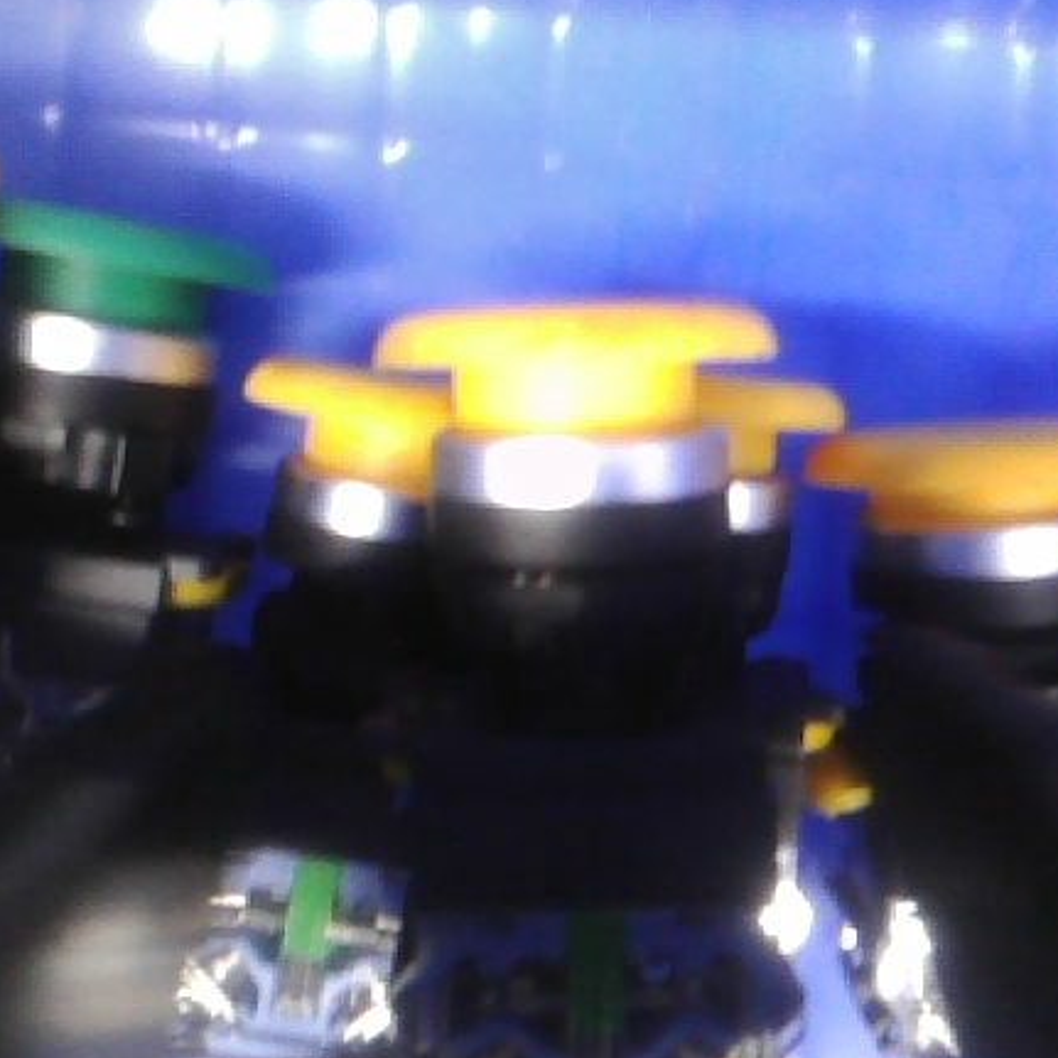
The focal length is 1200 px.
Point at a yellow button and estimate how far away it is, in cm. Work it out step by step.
Location: (973, 474)
Edges: (975, 423), (983, 526)
Apparent size = sqrt((983 - 975)^2 + (526 - 423)^2) = 103 px
True size: about 1.2 cm
Distance from the camera = focal length * true size / apparent size = 1200 * 1.2 / 103 = 14.0 cm
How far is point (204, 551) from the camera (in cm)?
14.2
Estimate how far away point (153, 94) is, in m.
0.17
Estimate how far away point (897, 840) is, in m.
0.11
